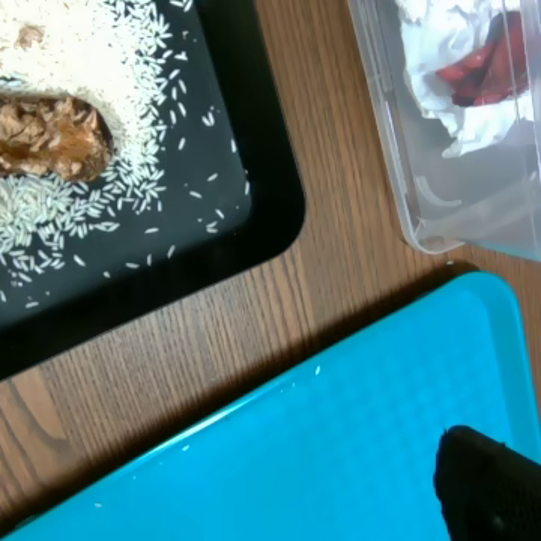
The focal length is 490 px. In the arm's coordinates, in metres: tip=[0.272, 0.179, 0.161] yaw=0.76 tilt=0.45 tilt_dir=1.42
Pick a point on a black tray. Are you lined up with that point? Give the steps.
Black tray: at (95, 302)
Spot straight below the gripper: (88, 281)
Offset right in the image ≈ 0.003 m
Offset up in the image ≈ -0.011 m
Image right, in the arm's axes = (cos(yaw), sin(yaw)) = (cos(0.76), sin(0.76)) = (0.725, 0.689)
Image up, in the arm's axes = (-sin(yaw), cos(yaw)) = (-0.689, 0.725)
Move = offset right × image right + offset up × image up = 0.003 × (0.725, 0.689) + (-0.011) × (-0.689, 0.725) = (0.010, -0.006) m
Goal = tip + move = (0.272, 0.179) + (0.010, -0.006) = (0.282, 0.173) m
Length of the move = √(0.010² + (-0.006)²) = 0.012 m
Lined up (within 0.02 m)? 0.012 < 0.02, so yes
